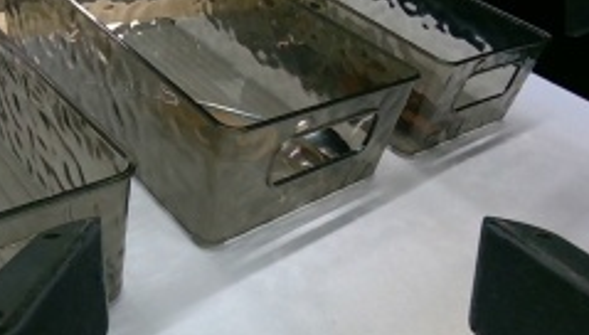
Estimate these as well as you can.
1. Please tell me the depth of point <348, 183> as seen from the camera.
349 mm
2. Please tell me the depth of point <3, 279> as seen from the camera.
71 mm
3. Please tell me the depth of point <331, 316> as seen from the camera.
263 mm
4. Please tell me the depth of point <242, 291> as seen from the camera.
261 mm
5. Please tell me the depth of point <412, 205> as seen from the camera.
354 mm
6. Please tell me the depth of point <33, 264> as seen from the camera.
76 mm
